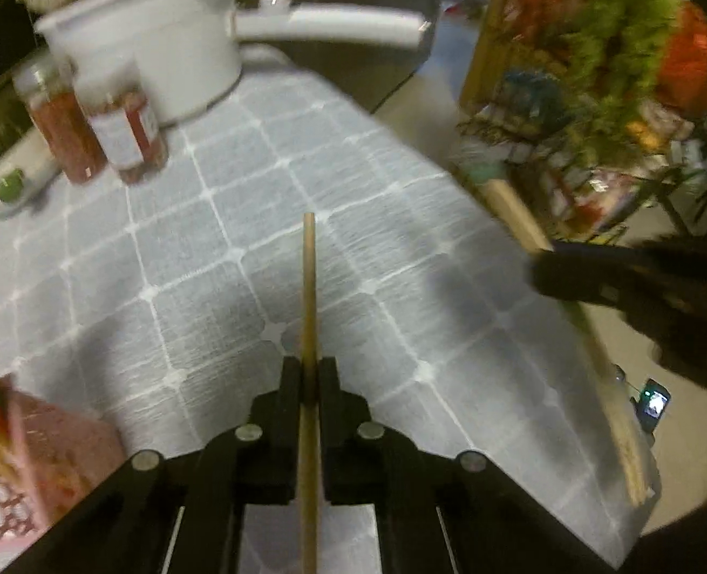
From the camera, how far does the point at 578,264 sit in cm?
10.8

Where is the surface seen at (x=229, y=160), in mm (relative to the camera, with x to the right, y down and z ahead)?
(-112, -118, 275)

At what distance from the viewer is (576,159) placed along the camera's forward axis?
32.1 cm

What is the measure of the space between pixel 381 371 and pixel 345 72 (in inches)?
25.03

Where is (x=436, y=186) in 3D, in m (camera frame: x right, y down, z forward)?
(0.076, -0.089, 0.282)

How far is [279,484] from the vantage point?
64mm

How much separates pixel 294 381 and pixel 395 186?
21.6cm

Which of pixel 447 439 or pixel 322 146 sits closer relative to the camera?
pixel 447 439

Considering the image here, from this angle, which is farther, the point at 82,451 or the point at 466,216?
the point at 466,216

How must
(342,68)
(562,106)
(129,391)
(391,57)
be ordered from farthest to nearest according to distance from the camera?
1. (391,57)
2. (342,68)
3. (562,106)
4. (129,391)

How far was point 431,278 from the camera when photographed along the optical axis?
0.24m

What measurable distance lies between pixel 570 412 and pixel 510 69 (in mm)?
446

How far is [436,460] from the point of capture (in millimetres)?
74

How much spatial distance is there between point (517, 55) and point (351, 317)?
0.42 m

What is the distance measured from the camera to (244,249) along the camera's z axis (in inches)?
9.21

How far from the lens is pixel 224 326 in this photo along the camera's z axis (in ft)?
0.67

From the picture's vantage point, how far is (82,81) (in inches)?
6.13

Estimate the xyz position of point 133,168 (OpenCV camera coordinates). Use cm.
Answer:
(-19.7, -10.9, 23.9)

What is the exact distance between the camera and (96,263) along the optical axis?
213 mm

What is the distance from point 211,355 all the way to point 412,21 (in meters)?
0.36

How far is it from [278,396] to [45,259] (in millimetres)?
287

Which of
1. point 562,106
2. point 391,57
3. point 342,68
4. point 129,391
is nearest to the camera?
point 129,391

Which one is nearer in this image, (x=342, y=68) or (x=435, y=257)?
(x=435, y=257)
